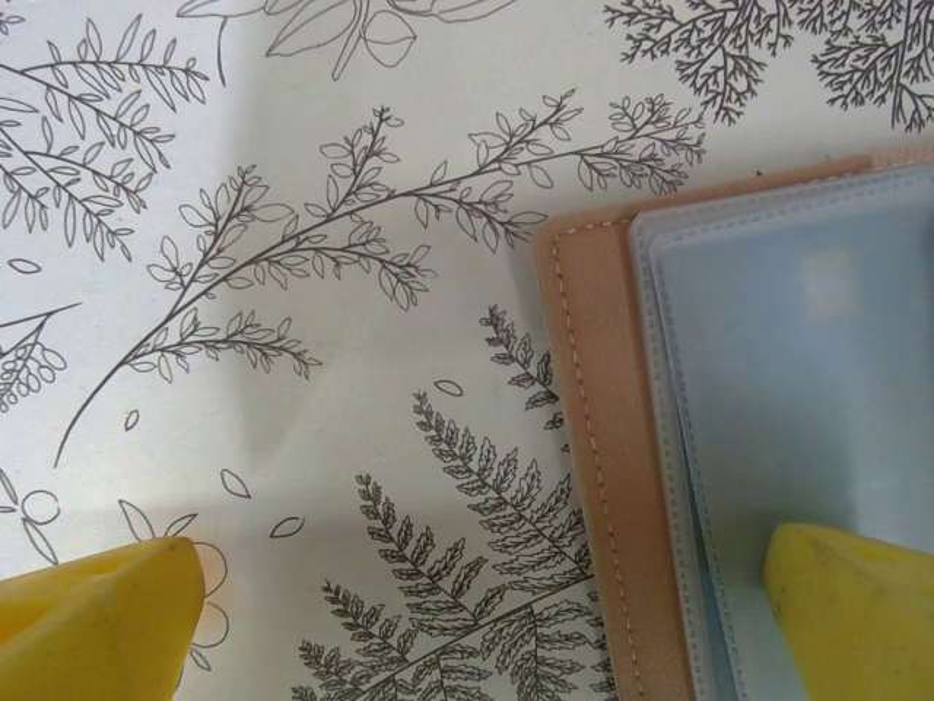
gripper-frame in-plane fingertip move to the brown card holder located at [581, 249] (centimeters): 1.6 right / 4.6 up
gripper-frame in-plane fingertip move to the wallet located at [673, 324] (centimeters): 3.1 right / 3.6 up
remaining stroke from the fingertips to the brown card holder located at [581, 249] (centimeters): 2.2
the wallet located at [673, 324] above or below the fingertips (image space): above
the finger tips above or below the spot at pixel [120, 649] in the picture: above
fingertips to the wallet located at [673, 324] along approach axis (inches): 0.6
